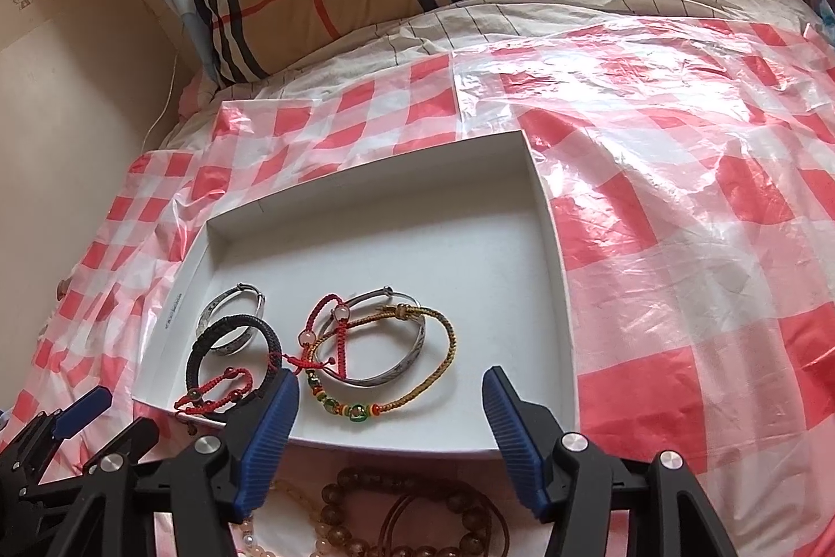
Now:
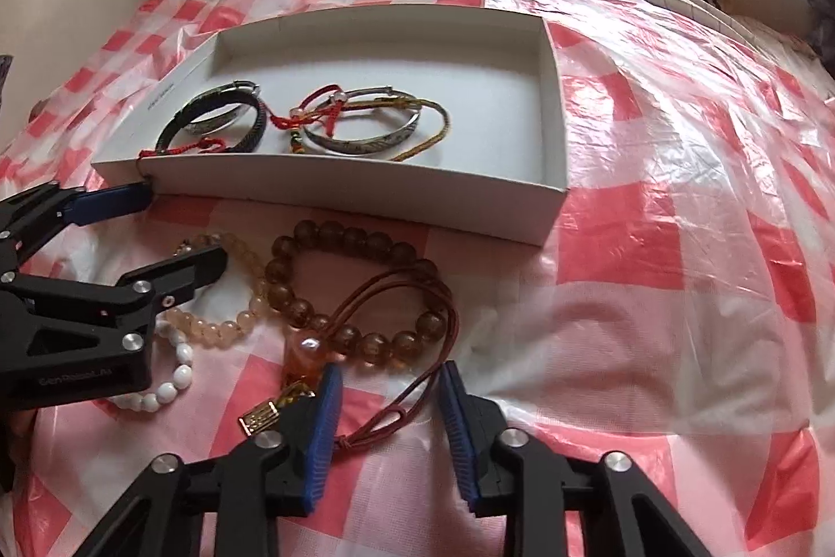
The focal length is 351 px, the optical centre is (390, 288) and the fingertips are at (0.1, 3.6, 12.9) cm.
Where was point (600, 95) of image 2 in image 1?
[604, 213]
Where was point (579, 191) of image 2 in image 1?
[598, 375]
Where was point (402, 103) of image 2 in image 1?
[403, 313]
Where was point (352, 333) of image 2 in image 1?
[404, 552]
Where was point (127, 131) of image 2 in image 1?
[153, 361]
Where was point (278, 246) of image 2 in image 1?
[326, 495]
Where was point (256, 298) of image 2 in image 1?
[321, 540]
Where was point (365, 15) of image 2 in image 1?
[343, 180]
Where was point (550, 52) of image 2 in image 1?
[538, 181]
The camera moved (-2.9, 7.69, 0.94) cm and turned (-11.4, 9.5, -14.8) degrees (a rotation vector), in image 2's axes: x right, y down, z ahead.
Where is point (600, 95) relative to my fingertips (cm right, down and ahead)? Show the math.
In image 1: (604, 213)
Lens distortion: too large to triangulate
Depth ≈ 16.5 cm
Right of the camera ≈ 13.0 cm
Down from the camera ≈ -12.1 cm
Offset = (right, down, depth) - fingertips = (13.0, -12.1, 16.5) - (0.1, 3.6, 12.9) = (12.9, -15.7, 3.6) cm
Between the fingers? no
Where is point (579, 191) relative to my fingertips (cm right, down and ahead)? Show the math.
In image 1: (598, 375)
Lens distortion: too large to triangulate
Depth ≈ 13.9 cm
Right of the camera ≈ 8.6 cm
Down from the camera ≈ -4.5 cm
Offset = (right, down, depth) - fingertips = (8.6, -4.5, 13.9) - (0.1, 3.6, 12.9) = (8.5, -8.1, 1.0) cm
Between the fingers? no
